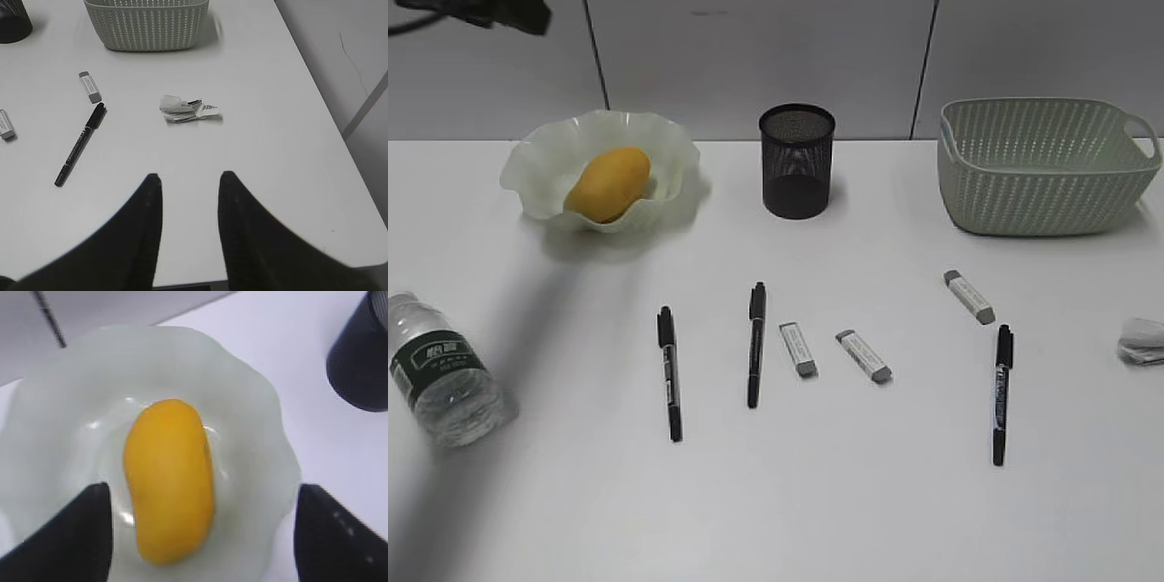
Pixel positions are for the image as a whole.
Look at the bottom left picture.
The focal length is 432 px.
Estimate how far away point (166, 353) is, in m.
0.349
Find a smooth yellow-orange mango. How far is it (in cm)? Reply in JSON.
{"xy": [168, 479], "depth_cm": 30.3}
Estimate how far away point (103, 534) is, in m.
0.109
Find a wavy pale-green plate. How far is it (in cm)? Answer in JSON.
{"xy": [42, 423], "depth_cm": 32.3}
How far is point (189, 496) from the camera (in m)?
0.300
